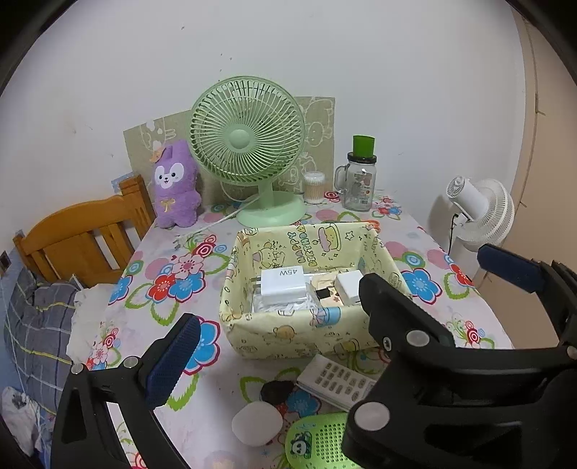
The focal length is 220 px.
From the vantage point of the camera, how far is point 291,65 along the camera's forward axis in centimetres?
42.1

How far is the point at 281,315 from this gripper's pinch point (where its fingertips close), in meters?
0.071

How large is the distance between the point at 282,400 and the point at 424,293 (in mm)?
281

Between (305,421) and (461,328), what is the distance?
0.892 ft

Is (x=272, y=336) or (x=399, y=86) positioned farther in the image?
(x=399, y=86)

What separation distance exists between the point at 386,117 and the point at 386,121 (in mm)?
12

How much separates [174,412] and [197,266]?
0.277m

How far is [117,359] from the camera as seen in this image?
0.238 metres

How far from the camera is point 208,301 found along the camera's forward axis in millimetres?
340

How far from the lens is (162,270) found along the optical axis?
1.315 ft

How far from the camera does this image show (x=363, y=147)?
1.483ft

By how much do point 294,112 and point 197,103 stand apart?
176 millimetres

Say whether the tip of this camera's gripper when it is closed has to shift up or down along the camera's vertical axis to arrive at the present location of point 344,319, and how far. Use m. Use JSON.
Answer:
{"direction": "down", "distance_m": 0.029}

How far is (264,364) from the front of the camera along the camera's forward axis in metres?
0.255

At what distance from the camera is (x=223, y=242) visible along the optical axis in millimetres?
466

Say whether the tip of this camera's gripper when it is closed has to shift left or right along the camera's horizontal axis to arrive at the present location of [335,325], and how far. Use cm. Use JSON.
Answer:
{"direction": "right", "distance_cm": 4.4}

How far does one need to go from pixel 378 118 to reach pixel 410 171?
0.753ft

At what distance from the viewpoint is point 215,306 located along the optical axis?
0.332 m

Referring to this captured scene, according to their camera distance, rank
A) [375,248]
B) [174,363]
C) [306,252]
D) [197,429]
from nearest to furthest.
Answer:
[174,363], [197,429], [375,248], [306,252]

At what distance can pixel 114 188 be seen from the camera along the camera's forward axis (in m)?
0.516

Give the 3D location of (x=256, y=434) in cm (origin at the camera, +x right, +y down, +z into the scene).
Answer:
(-3.6, 18.9, 17.1)

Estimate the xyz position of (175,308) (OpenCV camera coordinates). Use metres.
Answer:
(-0.193, 0.094, 0.327)

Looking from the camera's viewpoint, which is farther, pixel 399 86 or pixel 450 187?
pixel 450 187

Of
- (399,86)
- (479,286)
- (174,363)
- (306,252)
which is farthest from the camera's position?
(479,286)

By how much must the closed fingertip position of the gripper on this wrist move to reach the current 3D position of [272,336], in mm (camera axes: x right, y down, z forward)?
(-18, 49, 79)

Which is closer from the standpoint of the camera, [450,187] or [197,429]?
[197,429]

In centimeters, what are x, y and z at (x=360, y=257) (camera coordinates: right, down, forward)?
(11.0, 0.8, 33.8)
